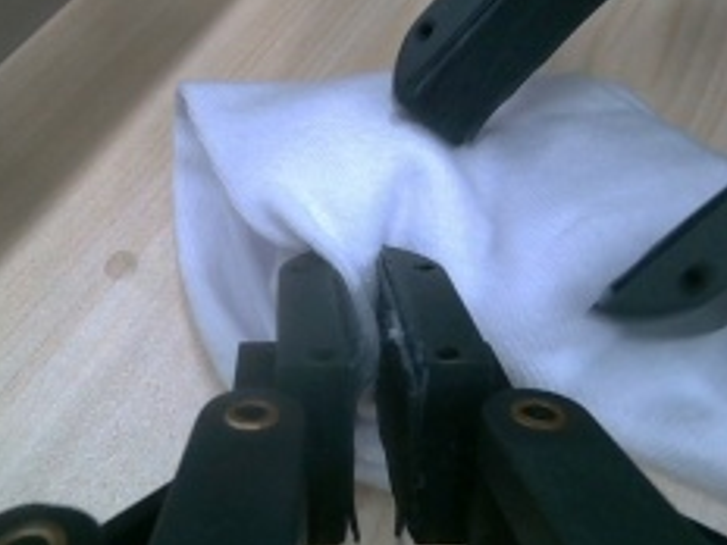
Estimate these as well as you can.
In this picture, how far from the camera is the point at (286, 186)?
approximately 9.2 cm
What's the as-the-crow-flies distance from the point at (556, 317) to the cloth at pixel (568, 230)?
approximately 1.9 cm
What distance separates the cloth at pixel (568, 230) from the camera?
approximately 11.3 cm
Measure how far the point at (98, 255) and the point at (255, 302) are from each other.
approximately 4.7 cm
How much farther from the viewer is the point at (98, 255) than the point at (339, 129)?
approximately 3.3 cm
